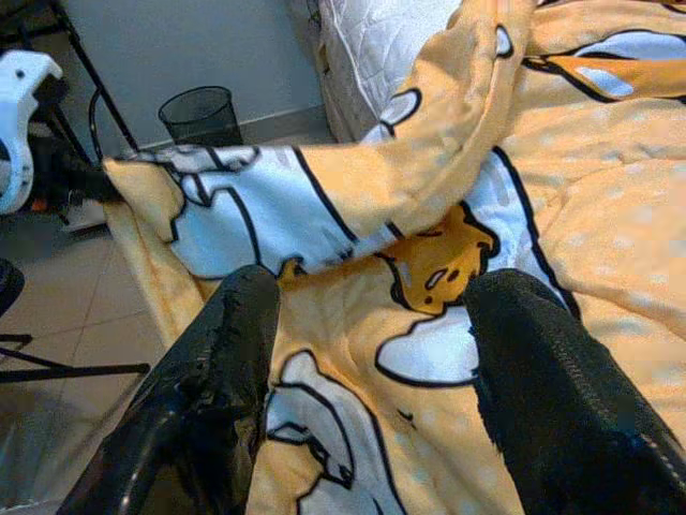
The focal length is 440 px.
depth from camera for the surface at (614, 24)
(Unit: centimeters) 43.1 centimeters
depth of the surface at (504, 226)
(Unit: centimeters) 34.0 centimeters
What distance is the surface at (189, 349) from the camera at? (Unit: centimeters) 6.9 centimeters
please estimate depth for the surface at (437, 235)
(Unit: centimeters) 39.4 centimeters
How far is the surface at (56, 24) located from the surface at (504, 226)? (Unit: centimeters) 125.3 centimeters
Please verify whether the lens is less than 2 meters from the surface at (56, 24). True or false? true
